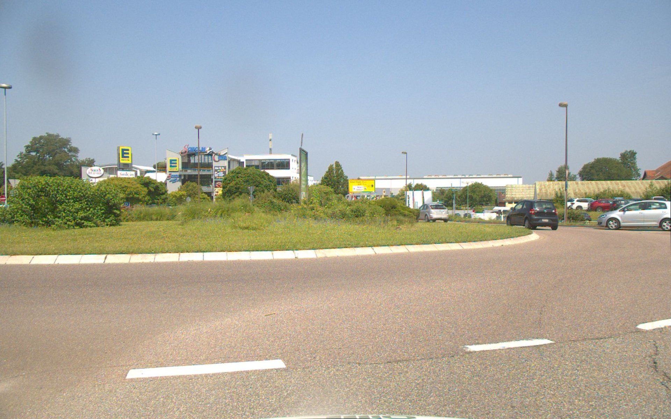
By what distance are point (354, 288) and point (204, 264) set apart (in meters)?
4.00

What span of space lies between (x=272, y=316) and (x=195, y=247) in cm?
621

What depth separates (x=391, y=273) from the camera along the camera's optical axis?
10.4 meters

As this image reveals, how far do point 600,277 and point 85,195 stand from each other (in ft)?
54.9

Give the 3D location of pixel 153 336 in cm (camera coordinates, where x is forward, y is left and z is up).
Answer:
(612, 204, -135)

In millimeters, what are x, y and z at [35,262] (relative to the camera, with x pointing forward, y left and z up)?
(11983, 6482, -1143)

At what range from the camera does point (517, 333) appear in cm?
627

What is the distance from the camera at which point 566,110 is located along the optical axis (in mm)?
39679

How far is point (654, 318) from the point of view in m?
7.16

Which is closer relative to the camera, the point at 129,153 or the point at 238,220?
the point at 238,220

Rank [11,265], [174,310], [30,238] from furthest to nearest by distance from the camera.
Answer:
[30,238] > [11,265] > [174,310]

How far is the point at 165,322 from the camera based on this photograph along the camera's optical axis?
22.3 feet

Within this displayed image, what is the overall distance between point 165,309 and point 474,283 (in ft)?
16.3

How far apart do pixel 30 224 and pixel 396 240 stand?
1252 cm

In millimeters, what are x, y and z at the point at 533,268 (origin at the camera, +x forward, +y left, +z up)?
(11300, -3863, -1197)

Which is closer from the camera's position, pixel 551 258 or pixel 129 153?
pixel 551 258

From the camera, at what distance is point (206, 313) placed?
7.35m

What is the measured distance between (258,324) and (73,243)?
9.95 metres

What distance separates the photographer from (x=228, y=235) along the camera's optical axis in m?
15.8

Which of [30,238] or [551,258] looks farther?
[30,238]

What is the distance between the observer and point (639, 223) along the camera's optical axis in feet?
99.9

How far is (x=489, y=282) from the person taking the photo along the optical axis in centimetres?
950

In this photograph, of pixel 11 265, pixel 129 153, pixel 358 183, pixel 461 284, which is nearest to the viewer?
pixel 461 284
